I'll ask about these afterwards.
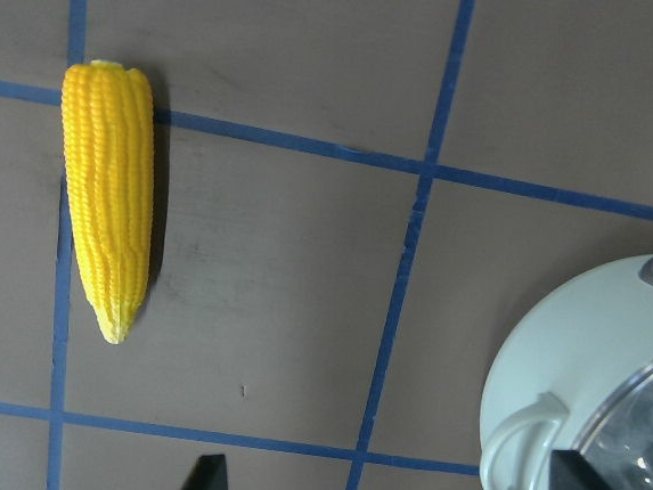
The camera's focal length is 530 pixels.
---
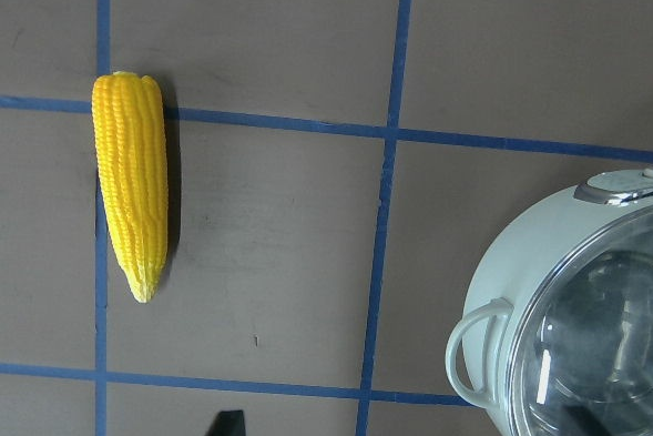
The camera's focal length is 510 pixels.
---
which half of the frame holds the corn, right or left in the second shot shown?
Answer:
Left.
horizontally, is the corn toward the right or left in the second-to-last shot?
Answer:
Left.
